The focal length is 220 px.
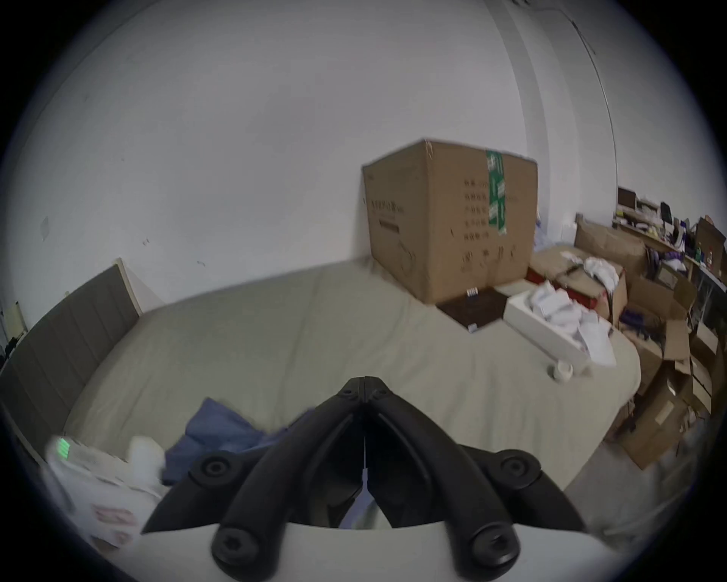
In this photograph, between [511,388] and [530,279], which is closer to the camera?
[511,388]

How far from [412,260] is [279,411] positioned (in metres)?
0.577

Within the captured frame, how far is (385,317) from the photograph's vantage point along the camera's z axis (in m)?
0.616

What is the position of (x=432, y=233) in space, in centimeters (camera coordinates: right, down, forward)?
(19.3, -16.1, 56.0)

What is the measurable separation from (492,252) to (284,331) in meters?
0.714

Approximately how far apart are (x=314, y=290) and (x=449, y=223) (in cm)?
54.8

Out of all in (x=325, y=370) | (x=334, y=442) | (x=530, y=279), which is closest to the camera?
(x=334, y=442)

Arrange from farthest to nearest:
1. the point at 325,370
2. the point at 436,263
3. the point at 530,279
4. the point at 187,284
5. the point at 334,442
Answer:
the point at 187,284
the point at 530,279
the point at 436,263
the point at 325,370
the point at 334,442

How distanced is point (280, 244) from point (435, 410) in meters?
0.991

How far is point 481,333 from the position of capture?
0.495 meters

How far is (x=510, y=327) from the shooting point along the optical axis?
1.628 feet

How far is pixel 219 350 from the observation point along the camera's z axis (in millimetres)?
528

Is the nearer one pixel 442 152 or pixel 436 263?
pixel 442 152

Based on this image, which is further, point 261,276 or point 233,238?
point 261,276

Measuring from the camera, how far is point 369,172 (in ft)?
2.985

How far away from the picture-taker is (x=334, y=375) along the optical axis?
1.418 feet

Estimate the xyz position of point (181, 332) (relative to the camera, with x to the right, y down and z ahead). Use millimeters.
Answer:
(-707, 158, 632)

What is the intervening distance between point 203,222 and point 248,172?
345 millimetres

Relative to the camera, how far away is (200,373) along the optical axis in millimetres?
440

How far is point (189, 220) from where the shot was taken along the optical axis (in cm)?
82.2

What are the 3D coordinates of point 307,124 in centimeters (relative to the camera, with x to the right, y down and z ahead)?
(-27.1, -81.1, 81.5)

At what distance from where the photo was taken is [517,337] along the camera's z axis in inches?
17.93

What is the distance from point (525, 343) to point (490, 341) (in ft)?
0.327
